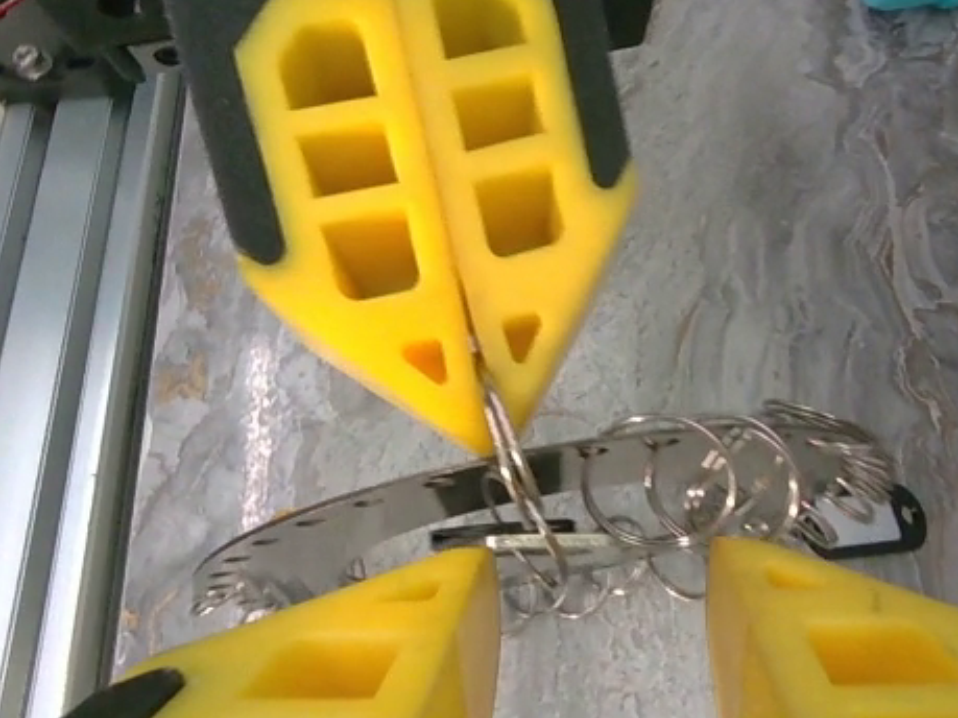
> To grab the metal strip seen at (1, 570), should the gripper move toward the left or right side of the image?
left
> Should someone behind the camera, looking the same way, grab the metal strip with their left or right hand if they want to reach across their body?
right
